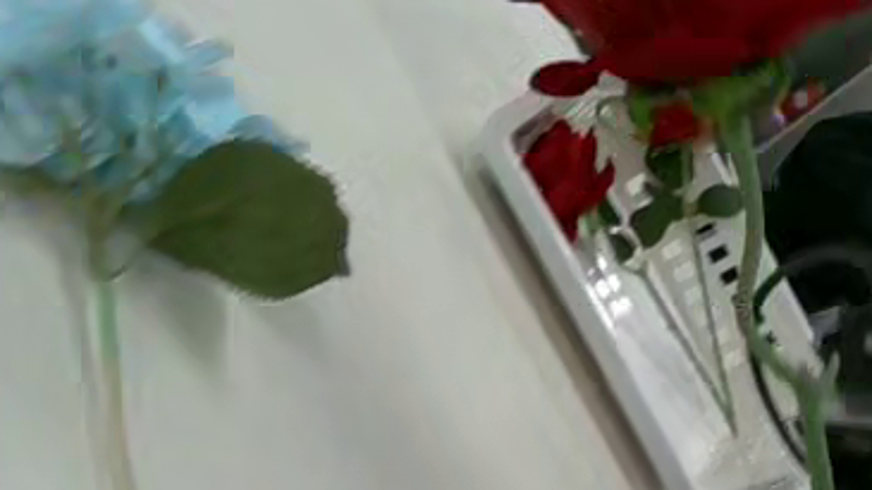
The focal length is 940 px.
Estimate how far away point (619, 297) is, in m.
0.850
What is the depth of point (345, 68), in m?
0.661
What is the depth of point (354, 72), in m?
0.667
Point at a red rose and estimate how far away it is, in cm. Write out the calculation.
Location: (562, 168)
Opposite edges: (545, 134), (594, 208)
Size in the image = sqrt((594 - 545)^2 + (208 - 134)^2) = 89 px
Real size: about 6.9 cm
Depth = focal length * real size / size in the image = 940 * 6.9 / 89 = 72.9 cm
